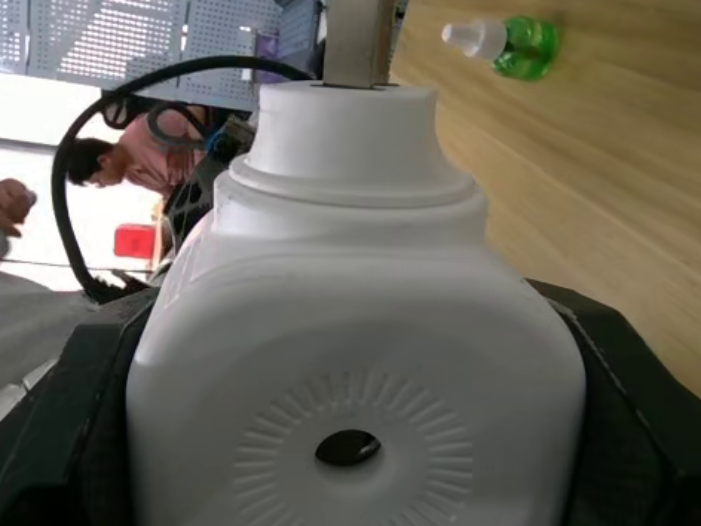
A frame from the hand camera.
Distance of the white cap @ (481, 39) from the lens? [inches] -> 15.7 inches
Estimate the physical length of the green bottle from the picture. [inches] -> 3.3 inches
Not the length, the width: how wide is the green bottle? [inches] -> 1.4 inches
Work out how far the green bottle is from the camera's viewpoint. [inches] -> 16.0 inches
